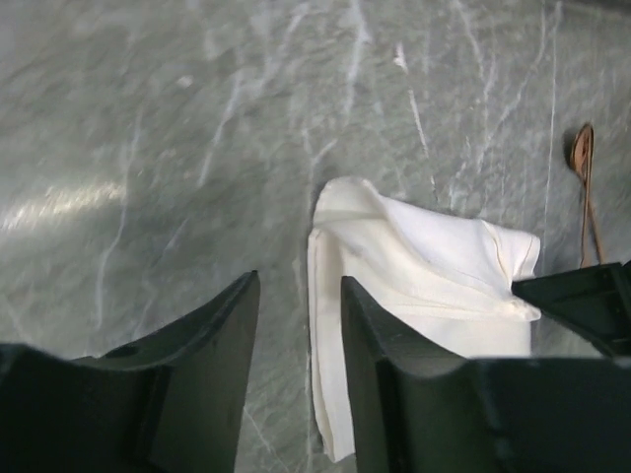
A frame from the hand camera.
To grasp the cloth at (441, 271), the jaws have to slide right.
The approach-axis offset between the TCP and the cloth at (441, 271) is 10 cm.
